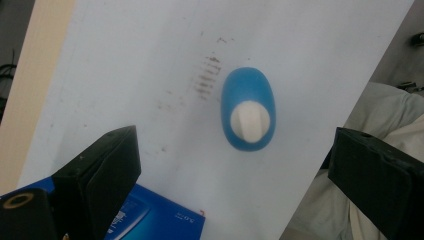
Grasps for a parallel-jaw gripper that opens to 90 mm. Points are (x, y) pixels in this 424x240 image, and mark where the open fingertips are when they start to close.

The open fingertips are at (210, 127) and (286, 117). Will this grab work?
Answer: Yes

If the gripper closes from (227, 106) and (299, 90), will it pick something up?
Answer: No

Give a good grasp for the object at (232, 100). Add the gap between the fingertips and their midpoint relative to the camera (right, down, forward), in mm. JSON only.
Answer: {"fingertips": [[212, 119], [283, 105]], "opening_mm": 66, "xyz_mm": [32, -7, 201]}

